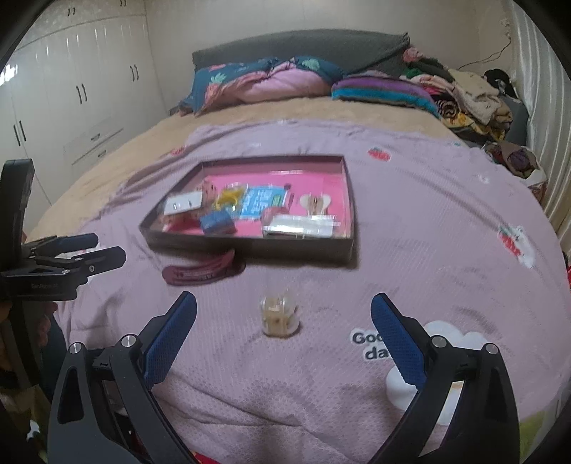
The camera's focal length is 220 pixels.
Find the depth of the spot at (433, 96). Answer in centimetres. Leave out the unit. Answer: 101.3
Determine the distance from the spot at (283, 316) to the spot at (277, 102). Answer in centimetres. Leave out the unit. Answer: 126.0
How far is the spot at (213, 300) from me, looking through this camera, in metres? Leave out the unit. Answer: 0.228
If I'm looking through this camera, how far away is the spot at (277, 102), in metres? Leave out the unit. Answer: 1.119
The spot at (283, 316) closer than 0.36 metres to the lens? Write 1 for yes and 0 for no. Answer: 1
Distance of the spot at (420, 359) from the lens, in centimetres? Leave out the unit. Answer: 5.8
